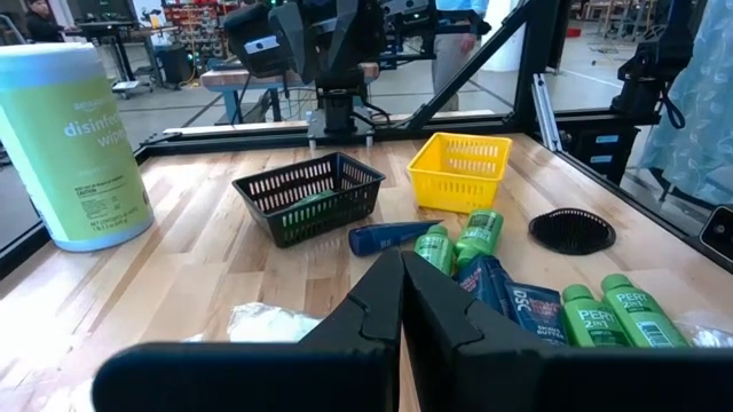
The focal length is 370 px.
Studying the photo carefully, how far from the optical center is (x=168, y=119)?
3509 mm

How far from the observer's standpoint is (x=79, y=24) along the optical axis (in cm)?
412.3

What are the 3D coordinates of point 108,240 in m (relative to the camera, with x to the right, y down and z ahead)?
(-0.299, 0.036, 0.422)

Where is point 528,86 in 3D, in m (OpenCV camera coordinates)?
(0.297, -0.228, 0.685)

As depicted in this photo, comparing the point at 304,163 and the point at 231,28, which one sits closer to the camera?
the point at 231,28

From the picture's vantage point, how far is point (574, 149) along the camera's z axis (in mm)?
749

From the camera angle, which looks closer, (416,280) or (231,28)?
(416,280)

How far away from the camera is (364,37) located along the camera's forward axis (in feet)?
1.033

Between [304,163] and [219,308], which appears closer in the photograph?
[219,308]

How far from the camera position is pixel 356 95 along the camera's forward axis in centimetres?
71.1

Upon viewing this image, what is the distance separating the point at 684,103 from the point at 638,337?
2.401 metres

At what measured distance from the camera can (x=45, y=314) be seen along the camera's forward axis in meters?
0.337

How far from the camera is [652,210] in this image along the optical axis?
452mm

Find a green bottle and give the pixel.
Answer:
(321, 196)

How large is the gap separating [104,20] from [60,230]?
17.065 ft

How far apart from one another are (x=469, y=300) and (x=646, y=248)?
41.6 centimetres

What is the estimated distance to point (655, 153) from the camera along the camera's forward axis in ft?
7.273

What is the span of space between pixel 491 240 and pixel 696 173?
2263 mm
